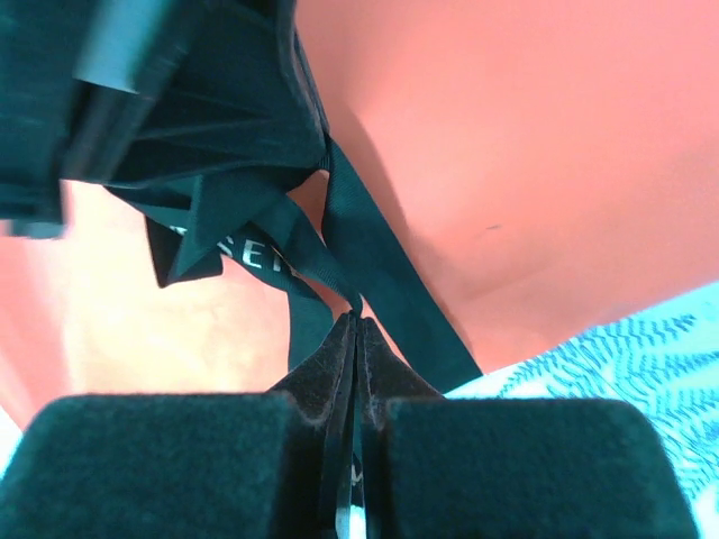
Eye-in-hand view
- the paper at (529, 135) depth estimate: 18 centimetres
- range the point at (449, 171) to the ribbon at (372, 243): 4 centimetres
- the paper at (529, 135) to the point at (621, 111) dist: 4 centimetres
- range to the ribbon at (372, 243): 19 centimetres
